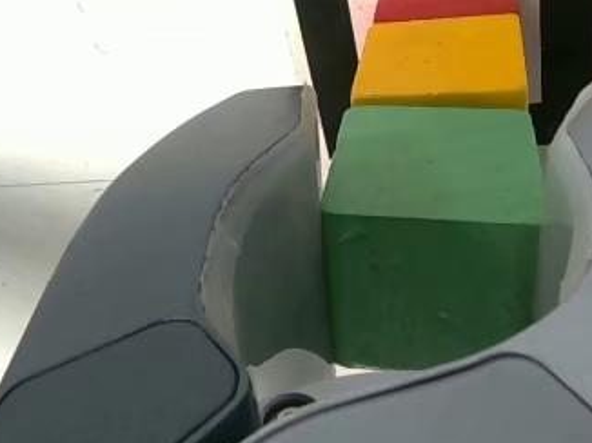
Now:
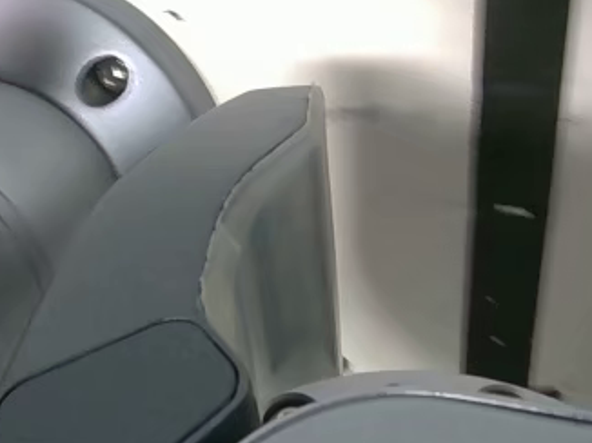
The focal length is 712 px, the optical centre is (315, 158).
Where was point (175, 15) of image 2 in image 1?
out of view
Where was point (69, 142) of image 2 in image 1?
out of view
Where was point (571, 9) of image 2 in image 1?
out of view
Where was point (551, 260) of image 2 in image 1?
out of view
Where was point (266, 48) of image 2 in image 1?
out of view
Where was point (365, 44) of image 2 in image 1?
out of view
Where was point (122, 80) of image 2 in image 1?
out of view
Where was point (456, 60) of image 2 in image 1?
out of view
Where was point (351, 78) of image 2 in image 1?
out of view
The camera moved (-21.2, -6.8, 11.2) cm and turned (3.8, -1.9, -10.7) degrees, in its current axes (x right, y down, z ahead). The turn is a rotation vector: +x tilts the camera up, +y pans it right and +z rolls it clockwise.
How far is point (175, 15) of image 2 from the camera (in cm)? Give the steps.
In image 1: out of view, so can't triangulate
Depth ≈ 17.8 cm
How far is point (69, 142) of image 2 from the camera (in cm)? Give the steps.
In image 1: out of view, so can't triangulate
Depth ≈ 17.0 cm
